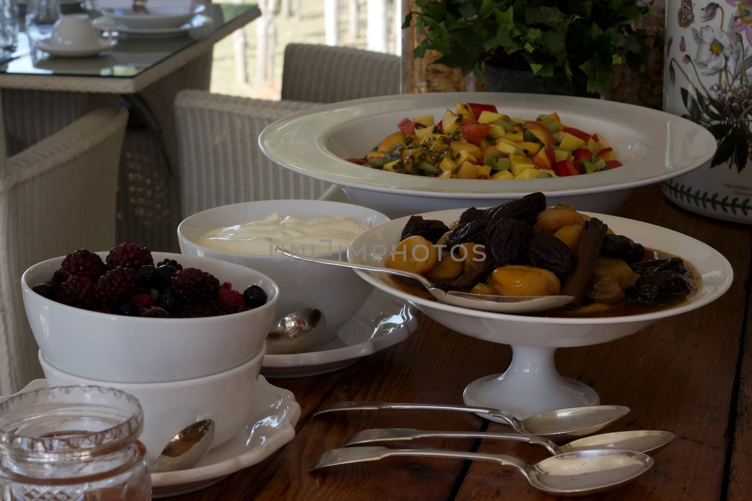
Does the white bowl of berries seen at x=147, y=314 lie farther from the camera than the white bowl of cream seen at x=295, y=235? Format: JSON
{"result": false}
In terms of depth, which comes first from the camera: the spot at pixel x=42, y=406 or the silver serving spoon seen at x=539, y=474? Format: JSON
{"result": "spot at pixel x=42, y=406"}
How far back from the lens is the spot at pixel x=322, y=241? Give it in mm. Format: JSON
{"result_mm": 924}
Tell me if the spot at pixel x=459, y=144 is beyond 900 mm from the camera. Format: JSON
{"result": true}
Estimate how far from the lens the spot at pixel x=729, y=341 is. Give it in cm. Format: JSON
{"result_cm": 95.4}
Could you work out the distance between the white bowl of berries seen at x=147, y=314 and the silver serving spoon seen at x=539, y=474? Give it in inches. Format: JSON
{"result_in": 9.9}
